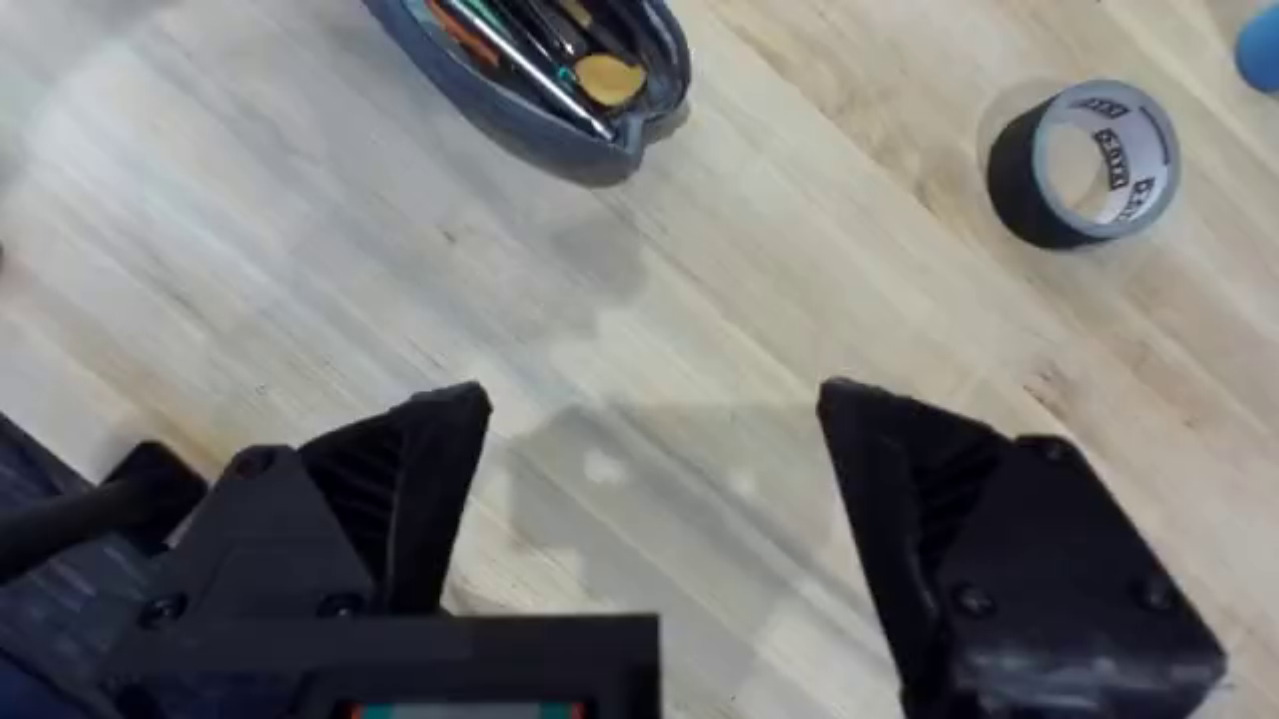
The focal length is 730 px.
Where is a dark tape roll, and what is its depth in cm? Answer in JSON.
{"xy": [1108, 108], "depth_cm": 44.4}
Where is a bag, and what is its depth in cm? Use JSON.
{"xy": [516, 120], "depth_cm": 41.2}
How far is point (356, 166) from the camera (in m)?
0.431
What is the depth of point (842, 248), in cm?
45.9
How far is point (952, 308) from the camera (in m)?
0.465
